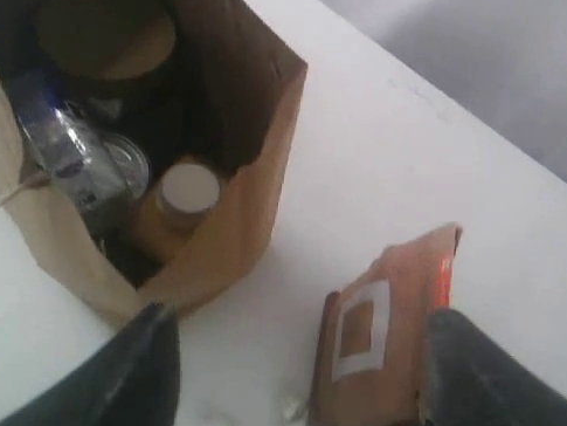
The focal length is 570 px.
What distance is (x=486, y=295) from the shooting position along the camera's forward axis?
575 mm

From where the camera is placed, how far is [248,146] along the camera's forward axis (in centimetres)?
41.3

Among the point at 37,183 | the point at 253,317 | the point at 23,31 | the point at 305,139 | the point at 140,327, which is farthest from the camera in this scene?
the point at 305,139

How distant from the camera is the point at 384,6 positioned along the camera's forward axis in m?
0.73

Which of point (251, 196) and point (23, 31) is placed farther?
point (23, 31)

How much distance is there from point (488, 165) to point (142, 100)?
420 millimetres

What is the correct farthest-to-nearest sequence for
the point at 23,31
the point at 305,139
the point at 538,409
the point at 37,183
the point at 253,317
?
the point at 305,139 → the point at 253,317 → the point at 23,31 → the point at 37,183 → the point at 538,409

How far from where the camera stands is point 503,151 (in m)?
0.68

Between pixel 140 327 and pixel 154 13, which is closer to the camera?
pixel 140 327

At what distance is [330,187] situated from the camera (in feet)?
1.95

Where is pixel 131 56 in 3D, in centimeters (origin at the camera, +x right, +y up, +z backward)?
(-10.6, 10.9, -40.4)

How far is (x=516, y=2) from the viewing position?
62.8cm

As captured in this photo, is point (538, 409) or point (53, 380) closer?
point (538, 409)

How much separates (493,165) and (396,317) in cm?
34.4

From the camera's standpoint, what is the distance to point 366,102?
2.175ft

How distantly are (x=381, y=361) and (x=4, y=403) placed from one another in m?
0.27

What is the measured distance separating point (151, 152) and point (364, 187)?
24.2 cm

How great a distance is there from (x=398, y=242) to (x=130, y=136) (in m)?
0.29

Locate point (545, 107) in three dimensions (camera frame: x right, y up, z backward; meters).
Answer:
(0.316, 0.128, -0.688)

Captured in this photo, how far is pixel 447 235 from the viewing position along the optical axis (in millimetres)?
387

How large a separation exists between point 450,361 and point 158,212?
289mm

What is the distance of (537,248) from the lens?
0.62 metres

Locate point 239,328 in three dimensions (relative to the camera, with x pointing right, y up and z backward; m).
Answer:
(-0.038, -0.099, -0.500)
